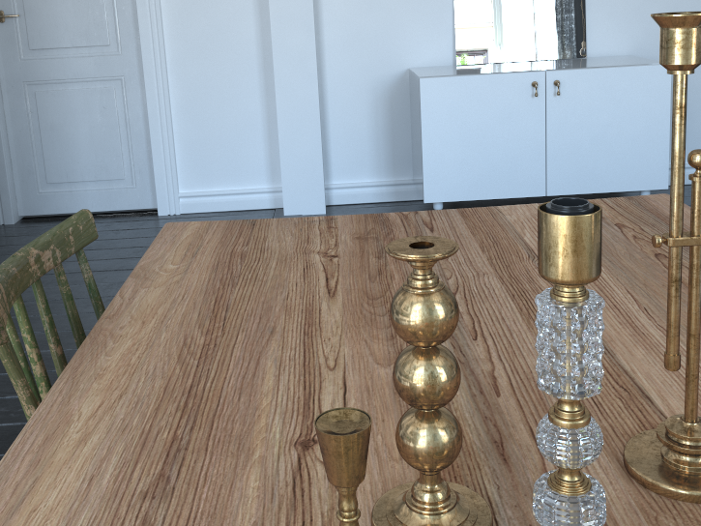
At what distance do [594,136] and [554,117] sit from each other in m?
0.22

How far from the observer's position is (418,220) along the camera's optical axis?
64.9 inches

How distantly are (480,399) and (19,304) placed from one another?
66 cm

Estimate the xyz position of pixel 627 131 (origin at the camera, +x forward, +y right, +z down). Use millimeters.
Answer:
(4084, 1336, -637)

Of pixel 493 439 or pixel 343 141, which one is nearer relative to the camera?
pixel 493 439

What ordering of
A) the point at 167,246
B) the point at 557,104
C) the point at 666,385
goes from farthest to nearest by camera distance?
the point at 557,104 > the point at 167,246 > the point at 666,385

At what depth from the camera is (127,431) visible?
35.8 inches

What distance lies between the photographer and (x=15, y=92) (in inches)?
179

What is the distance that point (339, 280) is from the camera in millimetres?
1338

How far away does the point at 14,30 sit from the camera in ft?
14.6

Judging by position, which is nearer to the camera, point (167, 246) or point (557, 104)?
point (167, 246)

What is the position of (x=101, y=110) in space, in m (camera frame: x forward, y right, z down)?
(4.58, -1.37, -0.83)

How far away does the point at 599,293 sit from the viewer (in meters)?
1.23

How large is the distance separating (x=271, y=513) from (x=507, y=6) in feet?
13.3

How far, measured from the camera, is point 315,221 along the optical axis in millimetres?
1678

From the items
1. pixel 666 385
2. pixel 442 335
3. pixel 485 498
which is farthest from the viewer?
pixel 666 385

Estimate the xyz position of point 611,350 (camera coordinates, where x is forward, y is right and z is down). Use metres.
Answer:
(1.05, 0.31, 0.10)

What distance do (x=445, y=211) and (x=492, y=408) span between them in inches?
32.4

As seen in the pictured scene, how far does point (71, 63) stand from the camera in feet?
14.8

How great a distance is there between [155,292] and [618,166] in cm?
329

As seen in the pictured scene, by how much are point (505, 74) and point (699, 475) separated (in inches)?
134

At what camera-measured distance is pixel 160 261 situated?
4.81ft

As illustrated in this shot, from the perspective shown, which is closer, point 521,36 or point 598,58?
point 521,36
